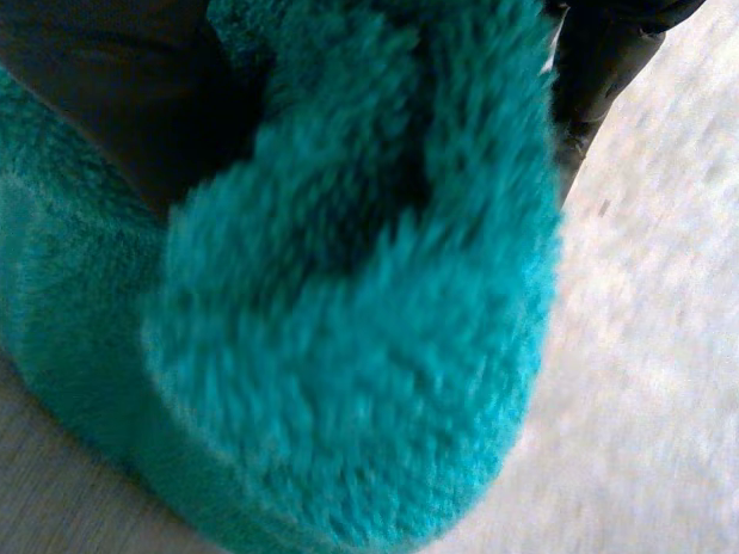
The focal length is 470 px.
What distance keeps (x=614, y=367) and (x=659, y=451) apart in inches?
4.01

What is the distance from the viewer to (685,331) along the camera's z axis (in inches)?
18.65

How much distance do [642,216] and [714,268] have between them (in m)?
0.088

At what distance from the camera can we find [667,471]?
1.598 feet

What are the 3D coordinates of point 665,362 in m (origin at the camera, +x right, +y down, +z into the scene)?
(0.300, 0.087, 0.477)

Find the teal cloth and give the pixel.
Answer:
(344,300)

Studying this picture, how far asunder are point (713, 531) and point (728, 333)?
20.8 centimetres

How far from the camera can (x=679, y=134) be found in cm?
45.7

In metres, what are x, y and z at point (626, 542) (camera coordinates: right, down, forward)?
(0.270, 0.279, 0.496)

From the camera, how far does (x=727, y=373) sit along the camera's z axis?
1.561 feet

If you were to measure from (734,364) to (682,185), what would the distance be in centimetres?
18.9

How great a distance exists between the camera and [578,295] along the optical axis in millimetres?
475

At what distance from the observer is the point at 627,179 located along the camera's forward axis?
46.3cm

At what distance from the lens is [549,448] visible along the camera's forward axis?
489 millimetres

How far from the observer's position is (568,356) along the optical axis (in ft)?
1.576
